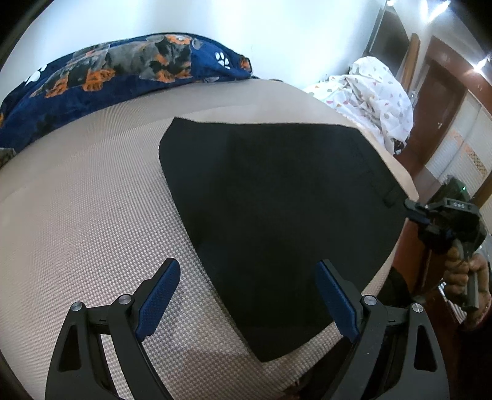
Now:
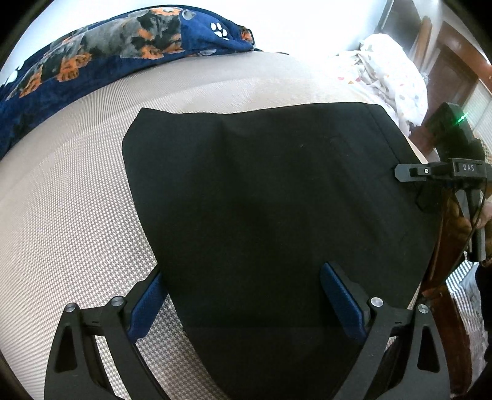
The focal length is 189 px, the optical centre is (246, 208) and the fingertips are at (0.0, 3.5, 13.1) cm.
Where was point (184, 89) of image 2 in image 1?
[197, 110]
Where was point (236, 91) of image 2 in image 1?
[242, 113]
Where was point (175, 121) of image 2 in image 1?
[201, 128]
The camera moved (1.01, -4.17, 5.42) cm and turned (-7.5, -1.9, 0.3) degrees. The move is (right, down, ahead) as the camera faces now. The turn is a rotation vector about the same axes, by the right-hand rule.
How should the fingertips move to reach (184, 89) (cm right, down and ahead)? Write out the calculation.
Same point in image 1: (197, 110)
Lens distortion: too large to triangulate
Depth ≈ 23.1 cm
Right of the camera ≈ -9.3 cm
Down from the camera ≈ -17.8 cm
Offset = (right, down, depth) - fingertips = (-9.3, -17.8, 23.1) - (0.0, 3.5, 13.1) = (-9.3, -21.3, 10.0) cm
Between the fingers? no
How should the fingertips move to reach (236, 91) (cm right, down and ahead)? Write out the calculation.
Same point in image 1: (242, 113)
Lens distortion: too large to triangulate
Depth ≈ 24.3 cm
Right of the camera ≈ -1.6 cm
Down from the camera ≈ -17.3 cm
Offset = (right, down, depth) - fingertips = (-1.6, -17.3, 24.3) - (0.0, 3.5, 13.1) = (-1.6, -20.8, 11.2) cm
Between the fingers? no
